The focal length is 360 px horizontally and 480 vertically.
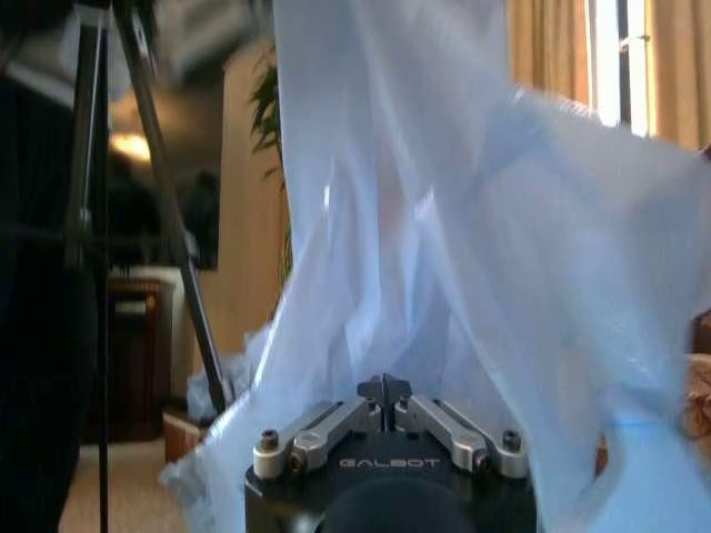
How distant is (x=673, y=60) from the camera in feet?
6.197

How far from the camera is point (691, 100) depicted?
183.7 cm

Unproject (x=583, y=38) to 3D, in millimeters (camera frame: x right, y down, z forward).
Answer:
(1276, -1001, 2036)

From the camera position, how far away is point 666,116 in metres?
1.880

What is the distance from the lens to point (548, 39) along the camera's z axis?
213.7cm

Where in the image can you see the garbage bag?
[468, 255]

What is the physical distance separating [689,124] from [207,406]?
2.511 m

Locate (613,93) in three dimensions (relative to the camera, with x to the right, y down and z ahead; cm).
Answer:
(142.2, -75.1, 200.1)

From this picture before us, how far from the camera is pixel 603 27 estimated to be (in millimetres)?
2050

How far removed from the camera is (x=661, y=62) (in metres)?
1.912

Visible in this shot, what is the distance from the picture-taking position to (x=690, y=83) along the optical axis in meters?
1.847

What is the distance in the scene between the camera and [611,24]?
2.032 m
